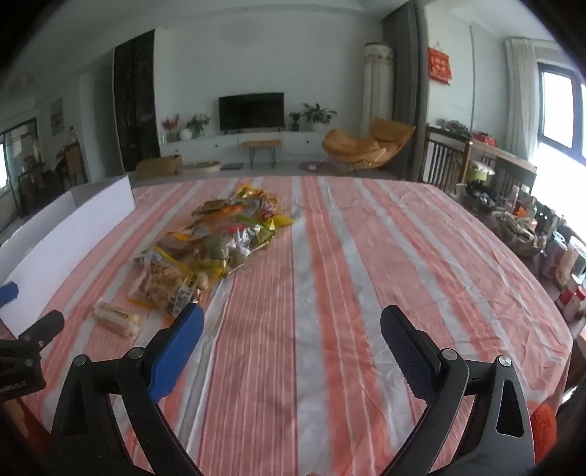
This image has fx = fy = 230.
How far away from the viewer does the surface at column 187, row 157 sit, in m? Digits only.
2.562
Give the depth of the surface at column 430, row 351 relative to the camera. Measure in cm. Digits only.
6.4
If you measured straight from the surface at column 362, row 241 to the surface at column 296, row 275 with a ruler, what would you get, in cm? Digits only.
13.5
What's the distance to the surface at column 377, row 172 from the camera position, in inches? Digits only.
88.5
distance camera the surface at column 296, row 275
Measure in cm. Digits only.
28.2
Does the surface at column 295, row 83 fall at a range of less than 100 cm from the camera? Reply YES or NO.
NO.
